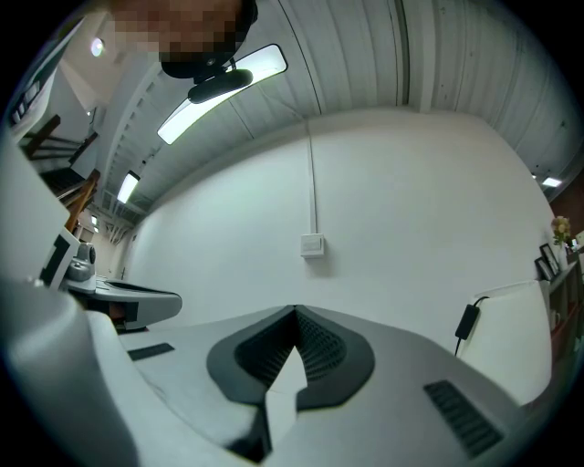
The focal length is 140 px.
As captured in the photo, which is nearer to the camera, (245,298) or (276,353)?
(276,353)

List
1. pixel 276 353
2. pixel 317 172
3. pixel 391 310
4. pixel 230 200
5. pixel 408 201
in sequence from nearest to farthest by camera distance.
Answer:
pixel 276 353 → pixel 391 310 → pixel 408 201 → pixel 317 172 → pixel 230 200

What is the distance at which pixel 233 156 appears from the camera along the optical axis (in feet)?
3.65

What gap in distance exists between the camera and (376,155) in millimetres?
583

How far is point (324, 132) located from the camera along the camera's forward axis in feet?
2.60

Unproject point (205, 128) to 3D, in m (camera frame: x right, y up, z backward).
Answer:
(-0.854, 1.035, -1.003)

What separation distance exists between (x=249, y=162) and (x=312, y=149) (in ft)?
1.61

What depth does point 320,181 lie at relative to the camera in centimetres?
63.9

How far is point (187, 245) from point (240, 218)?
0.51 metres

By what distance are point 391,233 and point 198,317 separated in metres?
0.99

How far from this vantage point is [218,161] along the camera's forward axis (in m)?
1.19

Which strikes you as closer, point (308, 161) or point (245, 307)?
point (245, 307)

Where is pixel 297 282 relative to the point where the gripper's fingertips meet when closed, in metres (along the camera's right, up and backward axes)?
(0.019, -0.125, -0.392)

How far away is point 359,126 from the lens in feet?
2.34

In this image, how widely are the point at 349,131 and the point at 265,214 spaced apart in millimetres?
743

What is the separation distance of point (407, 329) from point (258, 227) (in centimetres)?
72.0

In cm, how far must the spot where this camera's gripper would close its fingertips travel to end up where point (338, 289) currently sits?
39.2

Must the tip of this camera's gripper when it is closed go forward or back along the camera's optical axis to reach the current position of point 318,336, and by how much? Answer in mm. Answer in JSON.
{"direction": "back", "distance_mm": 31}

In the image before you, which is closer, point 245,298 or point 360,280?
point 360,280

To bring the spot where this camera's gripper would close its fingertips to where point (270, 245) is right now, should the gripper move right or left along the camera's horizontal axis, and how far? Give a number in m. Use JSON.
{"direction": "left", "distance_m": 0.096}

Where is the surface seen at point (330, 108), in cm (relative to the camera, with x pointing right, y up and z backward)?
(31.0, 106.8, -89.8)

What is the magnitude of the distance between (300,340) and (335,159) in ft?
2.55

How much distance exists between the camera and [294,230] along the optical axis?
1.924 feet

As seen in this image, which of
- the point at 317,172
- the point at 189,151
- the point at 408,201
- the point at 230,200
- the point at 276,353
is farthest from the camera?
the point at 189,151

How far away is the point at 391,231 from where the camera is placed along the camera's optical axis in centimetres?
44.3

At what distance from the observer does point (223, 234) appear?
74.2 cm

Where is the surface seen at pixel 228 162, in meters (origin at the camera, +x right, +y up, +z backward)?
(-0.586, 0.646, -1.088)
